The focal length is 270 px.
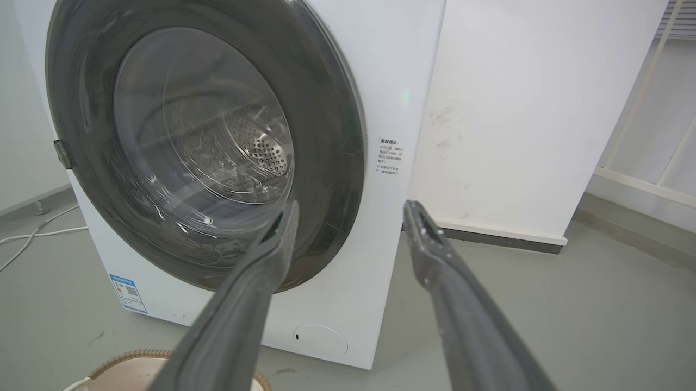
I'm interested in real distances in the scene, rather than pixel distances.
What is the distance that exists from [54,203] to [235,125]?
1.178 m

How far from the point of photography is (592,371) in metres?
0.601

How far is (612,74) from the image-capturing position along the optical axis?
69.8 centimetres

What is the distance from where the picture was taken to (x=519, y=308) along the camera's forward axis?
0.771 metres

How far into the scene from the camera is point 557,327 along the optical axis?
71.4cm

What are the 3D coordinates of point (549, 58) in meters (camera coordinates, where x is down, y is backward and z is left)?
(-0.374, -0.723, -0.565)

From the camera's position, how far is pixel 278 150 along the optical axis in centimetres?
42.0

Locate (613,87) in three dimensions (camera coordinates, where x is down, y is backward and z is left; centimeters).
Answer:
(-29.6, -71.1, -74.7)

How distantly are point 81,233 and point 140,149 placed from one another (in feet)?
2.508

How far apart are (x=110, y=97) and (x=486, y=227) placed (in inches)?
43.57

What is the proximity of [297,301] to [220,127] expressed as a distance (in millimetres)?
343

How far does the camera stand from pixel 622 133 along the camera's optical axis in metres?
0.963

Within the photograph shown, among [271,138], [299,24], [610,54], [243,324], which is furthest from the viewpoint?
[610,54]

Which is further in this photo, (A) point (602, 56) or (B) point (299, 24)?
(A) point (602, 56)

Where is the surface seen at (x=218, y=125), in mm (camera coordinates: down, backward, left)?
(-110, -433, 206)

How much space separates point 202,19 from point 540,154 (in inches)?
37.63

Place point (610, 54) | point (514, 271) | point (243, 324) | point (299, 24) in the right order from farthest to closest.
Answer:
point (514, 271) → point (610, 54) → point (299, 24) → point (243, 324)

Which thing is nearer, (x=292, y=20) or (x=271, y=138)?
(x=292, y=20)

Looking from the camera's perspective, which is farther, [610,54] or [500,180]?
[500,180]

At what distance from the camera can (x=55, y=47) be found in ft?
1.129

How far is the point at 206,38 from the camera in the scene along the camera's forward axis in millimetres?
326

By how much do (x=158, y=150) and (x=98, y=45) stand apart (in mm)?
169

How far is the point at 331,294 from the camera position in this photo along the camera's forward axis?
49.1cm
